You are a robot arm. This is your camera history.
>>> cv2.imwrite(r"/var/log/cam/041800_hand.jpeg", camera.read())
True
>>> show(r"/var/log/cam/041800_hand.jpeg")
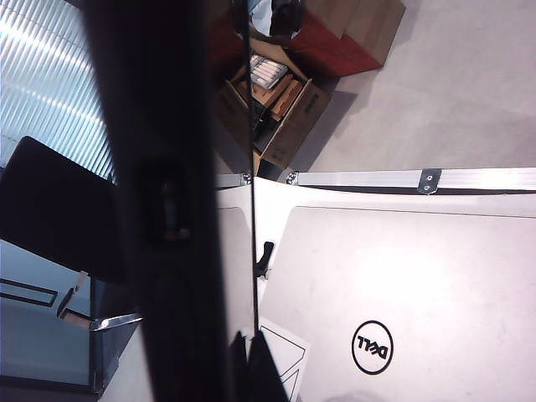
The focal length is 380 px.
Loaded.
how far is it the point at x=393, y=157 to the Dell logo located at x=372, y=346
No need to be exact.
4 feet.
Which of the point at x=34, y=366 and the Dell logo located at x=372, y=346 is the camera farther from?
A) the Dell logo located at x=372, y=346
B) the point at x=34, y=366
B
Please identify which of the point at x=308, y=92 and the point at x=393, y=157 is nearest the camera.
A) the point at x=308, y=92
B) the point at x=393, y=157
B
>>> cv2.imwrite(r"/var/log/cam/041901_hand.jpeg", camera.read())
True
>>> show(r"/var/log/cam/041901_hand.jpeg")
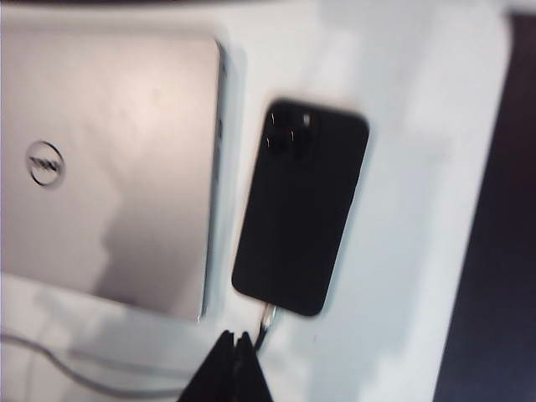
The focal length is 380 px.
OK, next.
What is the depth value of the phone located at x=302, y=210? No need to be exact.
1 foot.
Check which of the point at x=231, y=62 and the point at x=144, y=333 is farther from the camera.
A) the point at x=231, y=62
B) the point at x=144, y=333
B
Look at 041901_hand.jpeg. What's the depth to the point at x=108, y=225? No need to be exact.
1 foot.
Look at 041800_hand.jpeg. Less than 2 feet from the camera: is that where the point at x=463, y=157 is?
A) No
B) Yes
A
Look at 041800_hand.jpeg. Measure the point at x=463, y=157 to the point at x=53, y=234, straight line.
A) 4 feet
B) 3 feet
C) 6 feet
A
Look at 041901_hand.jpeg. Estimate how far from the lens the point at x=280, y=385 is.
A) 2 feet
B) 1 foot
B
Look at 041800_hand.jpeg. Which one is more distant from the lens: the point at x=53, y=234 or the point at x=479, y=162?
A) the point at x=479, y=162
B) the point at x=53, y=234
B
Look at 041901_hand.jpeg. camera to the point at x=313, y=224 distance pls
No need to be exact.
1 foot.
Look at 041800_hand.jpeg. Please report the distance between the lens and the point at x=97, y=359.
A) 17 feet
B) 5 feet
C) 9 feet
C
